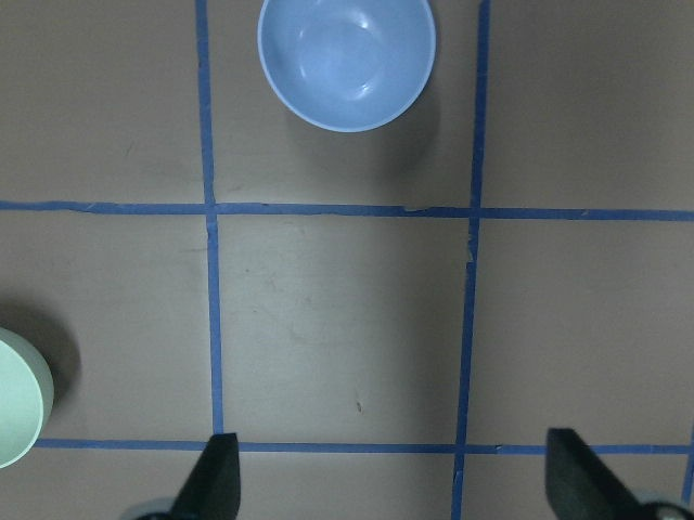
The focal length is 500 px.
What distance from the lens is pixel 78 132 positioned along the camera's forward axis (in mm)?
444

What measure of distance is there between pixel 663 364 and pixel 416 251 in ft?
0.89

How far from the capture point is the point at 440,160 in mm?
454

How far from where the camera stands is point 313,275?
472mm

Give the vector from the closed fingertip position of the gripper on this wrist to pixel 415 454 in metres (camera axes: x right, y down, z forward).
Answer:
(0.054, 0.137, 0.348)

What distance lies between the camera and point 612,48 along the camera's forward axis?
43.8 centimetres

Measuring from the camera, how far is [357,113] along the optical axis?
42.0cm

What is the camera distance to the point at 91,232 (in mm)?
460

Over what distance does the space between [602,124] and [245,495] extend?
0.50 meters

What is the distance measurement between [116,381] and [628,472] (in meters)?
0.52

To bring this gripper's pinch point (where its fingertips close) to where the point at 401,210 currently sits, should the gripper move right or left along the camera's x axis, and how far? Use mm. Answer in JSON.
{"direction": "right", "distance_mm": 35}

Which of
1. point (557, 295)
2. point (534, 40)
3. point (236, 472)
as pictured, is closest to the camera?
point (236, 472)

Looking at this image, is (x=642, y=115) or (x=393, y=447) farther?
(x=393, y=447)

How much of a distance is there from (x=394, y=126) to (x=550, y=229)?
17.4 cm

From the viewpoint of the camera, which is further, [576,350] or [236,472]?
[576,350]

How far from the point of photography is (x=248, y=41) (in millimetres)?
432

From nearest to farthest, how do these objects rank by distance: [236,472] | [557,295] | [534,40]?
[236,472] < [534,40] < [557,295]

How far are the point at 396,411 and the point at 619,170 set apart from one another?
30.9 cm

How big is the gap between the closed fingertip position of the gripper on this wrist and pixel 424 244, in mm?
322

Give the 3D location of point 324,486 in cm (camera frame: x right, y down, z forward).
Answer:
(-2.6, 23.0, 51.3)

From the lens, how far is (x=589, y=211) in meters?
0.47

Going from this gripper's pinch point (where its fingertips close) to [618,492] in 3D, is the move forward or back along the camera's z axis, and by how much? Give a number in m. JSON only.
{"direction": "back", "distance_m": 0.050}

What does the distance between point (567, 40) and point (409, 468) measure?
16.91 inches

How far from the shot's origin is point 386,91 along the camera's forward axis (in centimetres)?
42.0

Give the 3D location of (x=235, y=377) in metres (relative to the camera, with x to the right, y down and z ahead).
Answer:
(-0.111, 0.113, 0.489)

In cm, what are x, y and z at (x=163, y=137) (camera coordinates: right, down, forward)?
(-16.5, -11.1, 44.6)

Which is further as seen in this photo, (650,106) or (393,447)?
(393,447)
